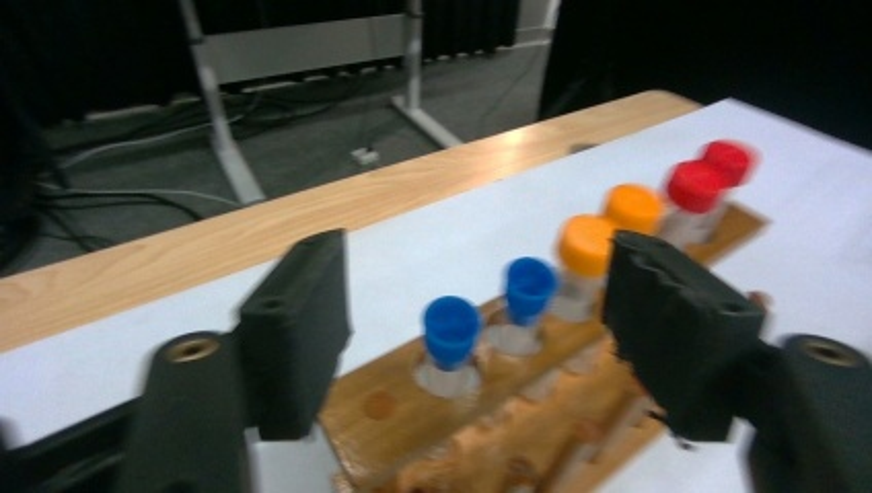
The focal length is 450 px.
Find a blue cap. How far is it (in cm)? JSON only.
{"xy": [453, 319], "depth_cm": 12.7}
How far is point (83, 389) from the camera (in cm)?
23.0
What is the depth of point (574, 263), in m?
0.15
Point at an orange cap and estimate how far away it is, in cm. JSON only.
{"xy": [589, 231], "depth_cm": 15.0}
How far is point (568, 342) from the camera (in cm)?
16.7
